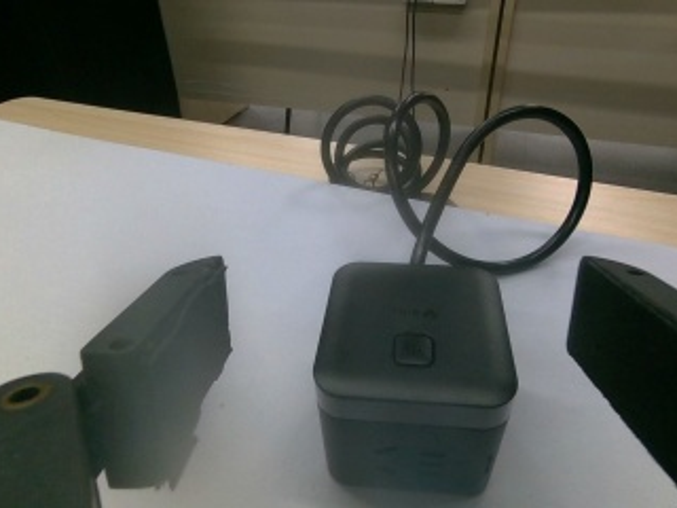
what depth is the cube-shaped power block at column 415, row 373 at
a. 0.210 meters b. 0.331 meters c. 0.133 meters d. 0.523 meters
c
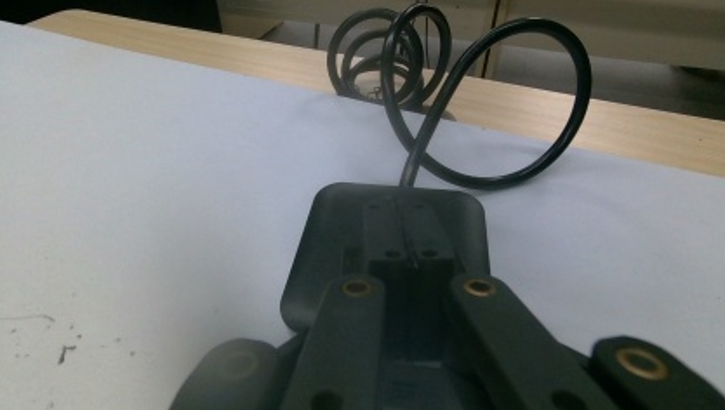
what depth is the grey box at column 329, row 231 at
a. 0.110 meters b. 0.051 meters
a
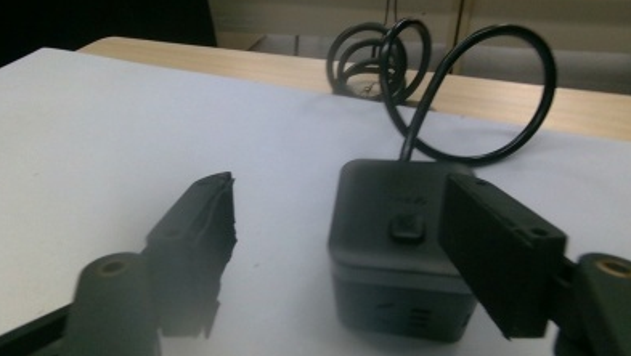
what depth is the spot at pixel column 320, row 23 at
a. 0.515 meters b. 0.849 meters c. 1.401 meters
c
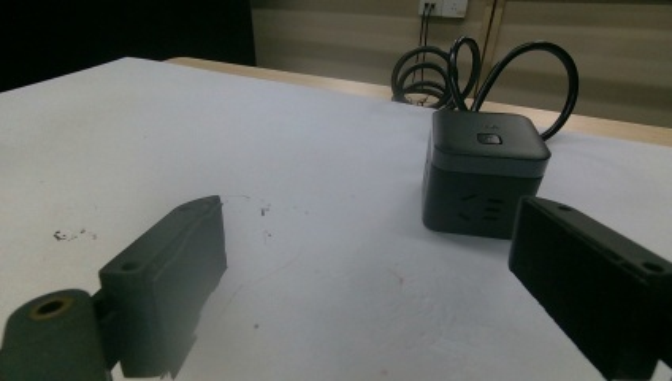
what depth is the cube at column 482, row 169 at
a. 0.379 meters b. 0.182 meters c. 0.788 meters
b
